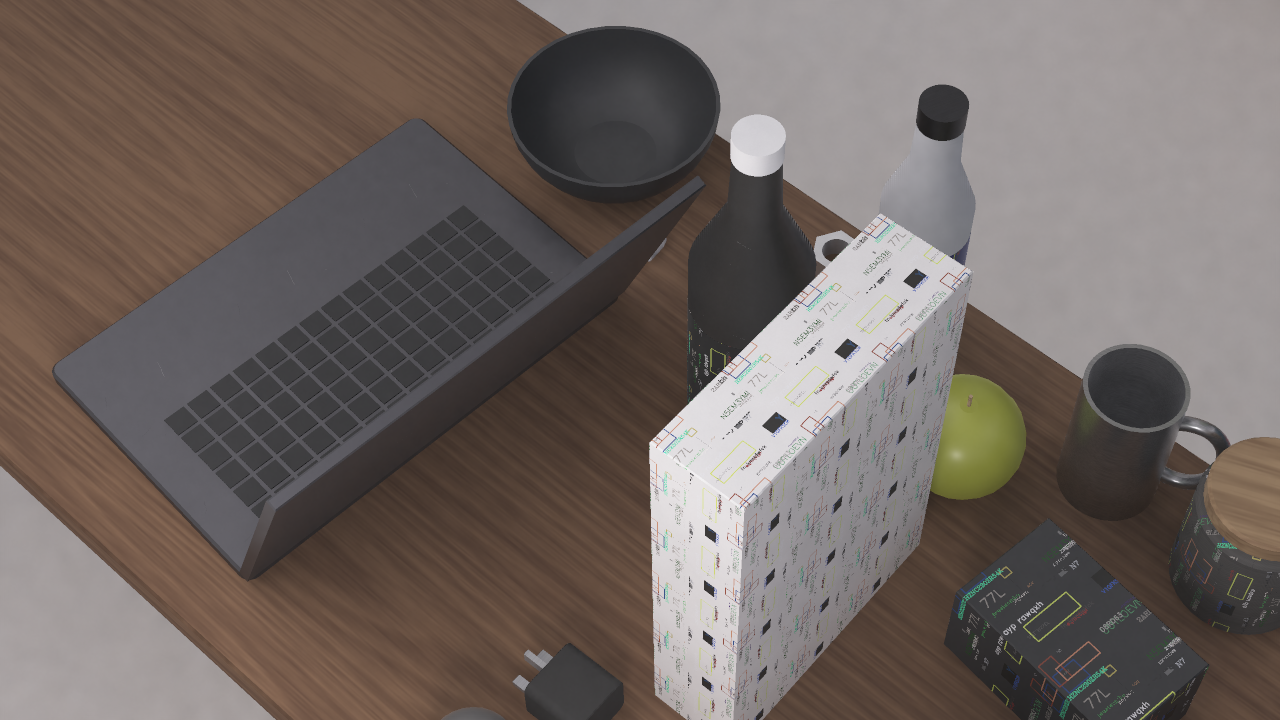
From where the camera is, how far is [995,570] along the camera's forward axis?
1218 mm

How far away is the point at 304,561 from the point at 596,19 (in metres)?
1.48

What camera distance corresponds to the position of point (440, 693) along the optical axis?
125.5 centimetres

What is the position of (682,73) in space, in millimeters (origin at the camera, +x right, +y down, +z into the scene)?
(31, -210, 1492)

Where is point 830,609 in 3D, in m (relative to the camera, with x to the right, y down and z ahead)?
(0.114, 0.150, 1.222)

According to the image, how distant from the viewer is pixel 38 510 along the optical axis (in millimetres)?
2256

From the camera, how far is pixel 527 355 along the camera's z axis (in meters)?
1.33

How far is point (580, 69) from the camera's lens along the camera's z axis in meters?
1.51

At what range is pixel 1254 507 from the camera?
119.8 centimetres

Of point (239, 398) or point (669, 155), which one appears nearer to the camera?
point (239, 398)

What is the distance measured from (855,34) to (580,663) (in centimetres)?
157.0

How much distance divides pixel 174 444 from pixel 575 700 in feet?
1.10

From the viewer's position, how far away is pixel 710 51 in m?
2.63

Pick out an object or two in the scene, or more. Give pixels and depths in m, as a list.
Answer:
- mug [1119,455]: 1.253 m
- bowl [613,113]: 1.513 m

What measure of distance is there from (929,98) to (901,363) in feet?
0.75

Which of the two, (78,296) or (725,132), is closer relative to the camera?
(78,296)

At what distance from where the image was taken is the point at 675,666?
119.4 cm

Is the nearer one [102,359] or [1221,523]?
[1221,523]
